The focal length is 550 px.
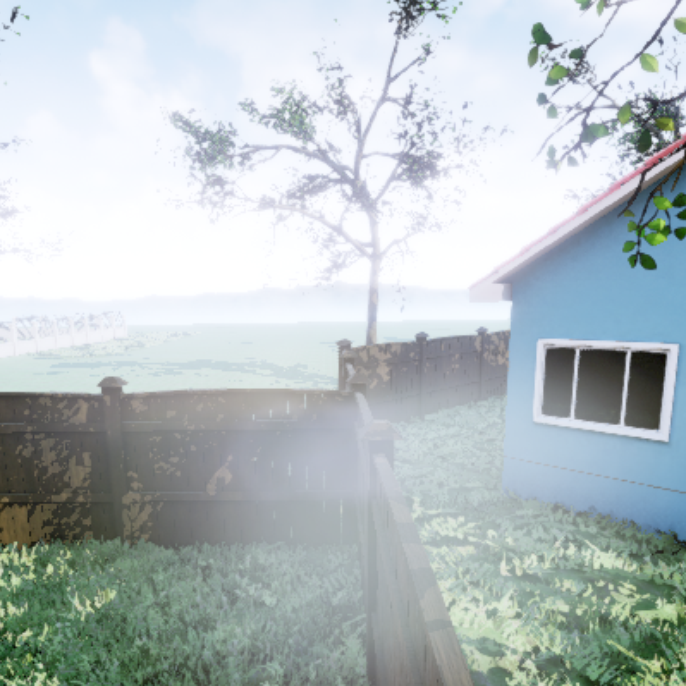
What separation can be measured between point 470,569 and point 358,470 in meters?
1.90

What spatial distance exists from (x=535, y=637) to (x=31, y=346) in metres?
45.0

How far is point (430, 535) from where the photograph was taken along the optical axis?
26.3 ft

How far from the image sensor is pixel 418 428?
50.1 feet

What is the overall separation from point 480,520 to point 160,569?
483 cm

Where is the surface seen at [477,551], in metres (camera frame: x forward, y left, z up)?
(7.40, -1.85, -2.91)

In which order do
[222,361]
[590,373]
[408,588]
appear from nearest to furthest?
[408,588] → [590,373] → [222,361]

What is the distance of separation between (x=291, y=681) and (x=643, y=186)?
7.73m

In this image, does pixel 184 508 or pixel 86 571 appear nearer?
pixel 86 571

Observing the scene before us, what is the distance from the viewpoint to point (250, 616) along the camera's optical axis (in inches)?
230

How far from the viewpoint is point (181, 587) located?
20.7 feet

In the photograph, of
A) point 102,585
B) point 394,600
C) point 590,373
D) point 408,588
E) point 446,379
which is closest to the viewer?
point 408,588

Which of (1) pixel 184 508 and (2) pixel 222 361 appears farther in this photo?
(2) pixel 222 361

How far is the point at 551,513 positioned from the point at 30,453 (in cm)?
800

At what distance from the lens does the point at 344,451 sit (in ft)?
24.7

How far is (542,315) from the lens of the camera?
9.27m

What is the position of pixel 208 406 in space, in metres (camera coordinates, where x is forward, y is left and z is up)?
(7.42, 1.85, -0.91)

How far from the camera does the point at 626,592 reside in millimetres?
6417

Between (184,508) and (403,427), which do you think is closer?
(184,508)

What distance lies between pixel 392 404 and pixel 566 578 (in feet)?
28.5

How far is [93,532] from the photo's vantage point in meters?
7.49

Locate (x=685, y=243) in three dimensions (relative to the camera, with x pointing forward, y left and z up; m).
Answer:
(7.90, -4.60, 1.27)

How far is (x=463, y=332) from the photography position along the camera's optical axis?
6273cm
